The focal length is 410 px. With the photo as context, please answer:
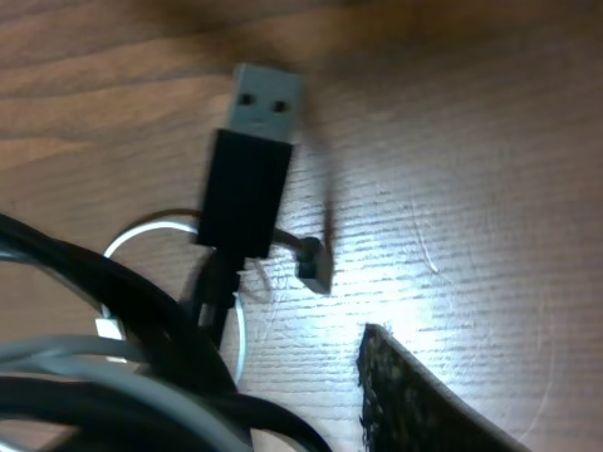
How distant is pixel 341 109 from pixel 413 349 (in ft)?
0.35

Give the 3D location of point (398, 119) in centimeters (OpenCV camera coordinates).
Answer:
(3.4, -3.7, 14.6)

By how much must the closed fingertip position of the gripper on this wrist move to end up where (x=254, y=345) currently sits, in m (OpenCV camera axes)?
(-0.015, 0.024, 0.102)

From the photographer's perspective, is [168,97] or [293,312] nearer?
[168,97]

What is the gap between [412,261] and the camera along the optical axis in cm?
16.5

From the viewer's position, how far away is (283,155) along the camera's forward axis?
120 millimetres

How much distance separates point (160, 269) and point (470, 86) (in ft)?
0.49

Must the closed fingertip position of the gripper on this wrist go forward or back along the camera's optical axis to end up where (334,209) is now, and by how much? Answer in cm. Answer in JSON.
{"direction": "forward", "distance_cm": 6.8}

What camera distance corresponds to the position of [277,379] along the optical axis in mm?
203

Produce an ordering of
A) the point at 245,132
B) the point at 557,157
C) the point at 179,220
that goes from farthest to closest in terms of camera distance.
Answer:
the point at 179,220, the point at 557,157, the point at 245,132

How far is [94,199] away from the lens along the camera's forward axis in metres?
0.18

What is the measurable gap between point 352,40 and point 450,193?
0.211 feet

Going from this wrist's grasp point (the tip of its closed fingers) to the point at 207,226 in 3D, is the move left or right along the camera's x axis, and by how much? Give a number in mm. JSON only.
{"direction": "left", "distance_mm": 20}

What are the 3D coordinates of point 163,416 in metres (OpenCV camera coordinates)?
(-0.024, 0.033, 0.068)

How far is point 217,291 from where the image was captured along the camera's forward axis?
0.12m

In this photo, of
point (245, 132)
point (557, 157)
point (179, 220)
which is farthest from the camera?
point (179, 220)

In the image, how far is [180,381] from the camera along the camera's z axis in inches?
3.12

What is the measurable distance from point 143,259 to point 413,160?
129mm

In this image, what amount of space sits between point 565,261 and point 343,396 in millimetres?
111

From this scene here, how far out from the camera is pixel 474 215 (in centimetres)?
15.4

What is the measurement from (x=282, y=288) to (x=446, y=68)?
0.11 meters

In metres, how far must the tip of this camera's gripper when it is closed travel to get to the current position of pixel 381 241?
0.09

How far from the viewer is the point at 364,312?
17.8cm

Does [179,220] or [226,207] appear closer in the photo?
[226,207]

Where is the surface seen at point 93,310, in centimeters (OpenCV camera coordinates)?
(-11.1, 4.5, 21.0)

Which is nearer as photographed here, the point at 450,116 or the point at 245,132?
the point at 245,132

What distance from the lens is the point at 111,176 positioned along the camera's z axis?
177 millimetres
